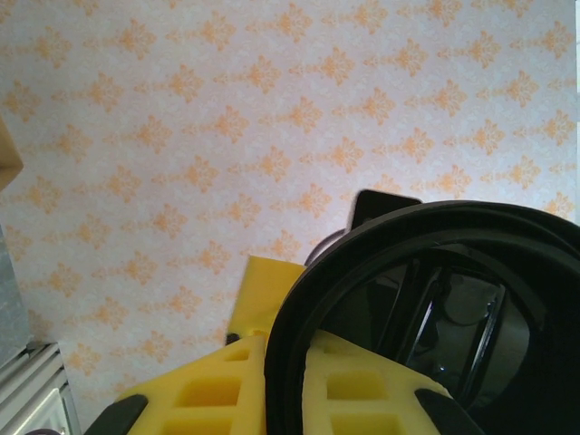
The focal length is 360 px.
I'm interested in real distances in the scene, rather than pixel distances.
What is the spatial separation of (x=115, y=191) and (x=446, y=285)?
0.574 metres

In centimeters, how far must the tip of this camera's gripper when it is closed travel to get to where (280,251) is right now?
51.7

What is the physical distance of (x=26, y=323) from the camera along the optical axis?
537 mm

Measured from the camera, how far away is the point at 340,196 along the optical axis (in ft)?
1.984

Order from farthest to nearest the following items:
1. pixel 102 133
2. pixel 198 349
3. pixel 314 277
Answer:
pixel 198 349
pixel 102 133
pixel 314 277

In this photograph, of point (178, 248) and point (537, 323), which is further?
point (178, 248)

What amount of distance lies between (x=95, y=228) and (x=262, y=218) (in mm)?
270

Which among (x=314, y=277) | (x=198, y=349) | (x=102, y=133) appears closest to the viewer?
(x=314, y=277)

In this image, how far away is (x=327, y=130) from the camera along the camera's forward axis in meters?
0.586

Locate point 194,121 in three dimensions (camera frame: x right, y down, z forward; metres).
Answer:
(-0.145, -0.153, 0.565)

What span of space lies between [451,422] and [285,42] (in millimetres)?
593

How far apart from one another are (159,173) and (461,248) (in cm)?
54.8

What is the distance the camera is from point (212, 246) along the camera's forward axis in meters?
0.598

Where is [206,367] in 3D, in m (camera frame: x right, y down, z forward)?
(-0.016, 0.030, 0.072)

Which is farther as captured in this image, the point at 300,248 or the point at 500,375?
the point at 300,248

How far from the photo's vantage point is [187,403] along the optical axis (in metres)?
0.066

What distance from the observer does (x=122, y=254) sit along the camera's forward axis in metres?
0.585

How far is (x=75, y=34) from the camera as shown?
20.80 inches

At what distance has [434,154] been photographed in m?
0.606

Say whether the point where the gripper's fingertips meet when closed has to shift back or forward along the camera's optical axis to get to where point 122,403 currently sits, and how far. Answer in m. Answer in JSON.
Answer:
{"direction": "back", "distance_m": 0.033}

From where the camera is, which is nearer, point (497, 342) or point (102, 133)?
point (497, 342)

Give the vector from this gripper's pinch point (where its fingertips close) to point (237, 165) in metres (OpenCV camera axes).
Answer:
(-0.079, -0.121, 0.489)

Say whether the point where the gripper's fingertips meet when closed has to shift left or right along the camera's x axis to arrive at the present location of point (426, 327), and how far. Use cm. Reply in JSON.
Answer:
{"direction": "right", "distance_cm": 3.6}

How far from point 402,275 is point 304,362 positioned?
34mm

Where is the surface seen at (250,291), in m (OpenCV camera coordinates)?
(-0.013, 0.028, 0.137)

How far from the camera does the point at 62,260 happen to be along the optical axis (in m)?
0.576

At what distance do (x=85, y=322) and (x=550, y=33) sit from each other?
35.90 inches
